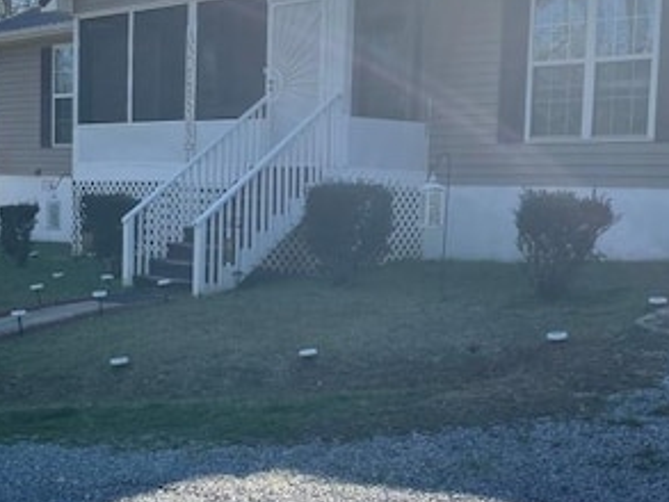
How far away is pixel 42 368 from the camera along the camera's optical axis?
26.0 ft

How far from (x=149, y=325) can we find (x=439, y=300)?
2604 mm

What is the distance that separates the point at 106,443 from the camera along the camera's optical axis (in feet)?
18.8

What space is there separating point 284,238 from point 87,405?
440 cm

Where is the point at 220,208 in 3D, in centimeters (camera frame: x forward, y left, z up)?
(1023, 117, 43)

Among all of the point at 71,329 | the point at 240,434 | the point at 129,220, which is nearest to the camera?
the point at 240,434

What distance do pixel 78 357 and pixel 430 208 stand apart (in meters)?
5.27

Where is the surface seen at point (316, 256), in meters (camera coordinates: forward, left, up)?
(10.82, 0.20, -0.06)

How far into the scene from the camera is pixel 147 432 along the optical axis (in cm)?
595

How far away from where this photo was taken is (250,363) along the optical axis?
7449 millimetres

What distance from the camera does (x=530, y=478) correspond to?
15.2ft

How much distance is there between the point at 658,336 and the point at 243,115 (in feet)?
21.0

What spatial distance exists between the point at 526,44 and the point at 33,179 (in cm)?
904

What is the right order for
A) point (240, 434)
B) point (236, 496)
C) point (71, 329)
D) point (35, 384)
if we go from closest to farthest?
1. point (236, 496)
2. point (240, 434)
3. point (35, 384)
4. point (71, 329)

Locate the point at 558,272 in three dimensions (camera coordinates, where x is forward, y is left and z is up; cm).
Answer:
(879, -188, -19)

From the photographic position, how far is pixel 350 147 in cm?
1148

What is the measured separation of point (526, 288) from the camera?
953 cm

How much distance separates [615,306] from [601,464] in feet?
12.3

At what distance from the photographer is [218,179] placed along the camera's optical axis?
11778mm

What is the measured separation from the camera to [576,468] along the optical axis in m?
4.72

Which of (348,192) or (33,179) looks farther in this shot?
(33,179)

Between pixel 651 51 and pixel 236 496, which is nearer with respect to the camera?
pixel 236 496

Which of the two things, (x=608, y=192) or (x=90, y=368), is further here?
(x=608, y=192)
